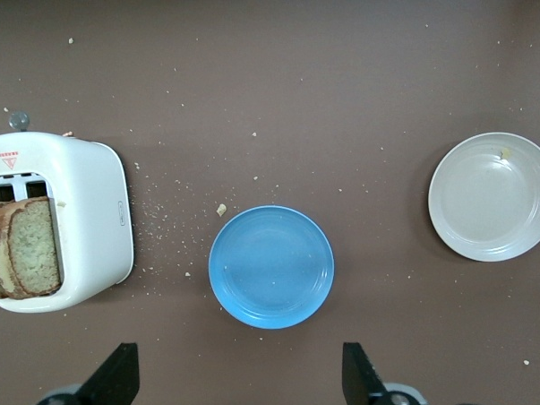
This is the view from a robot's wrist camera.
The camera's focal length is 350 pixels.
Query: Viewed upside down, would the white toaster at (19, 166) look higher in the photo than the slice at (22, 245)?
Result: No.
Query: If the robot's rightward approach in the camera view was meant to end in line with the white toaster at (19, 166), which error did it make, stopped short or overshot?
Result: Overshot.
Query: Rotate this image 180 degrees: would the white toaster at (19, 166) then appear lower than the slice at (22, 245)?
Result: Yes.
